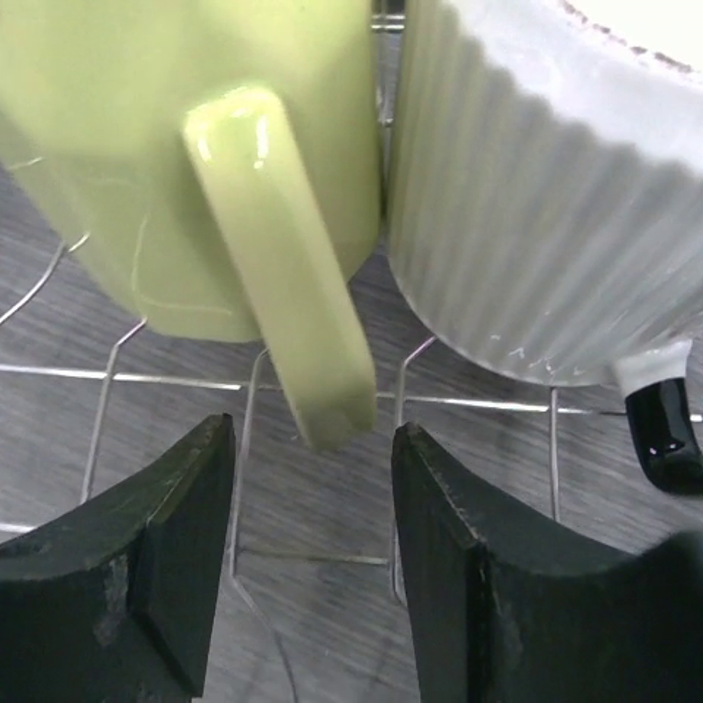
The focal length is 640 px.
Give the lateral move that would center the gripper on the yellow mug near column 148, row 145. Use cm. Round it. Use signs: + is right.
-2

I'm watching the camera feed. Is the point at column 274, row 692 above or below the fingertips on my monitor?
below

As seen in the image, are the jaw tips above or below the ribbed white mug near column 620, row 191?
below

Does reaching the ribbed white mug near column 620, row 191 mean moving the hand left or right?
right

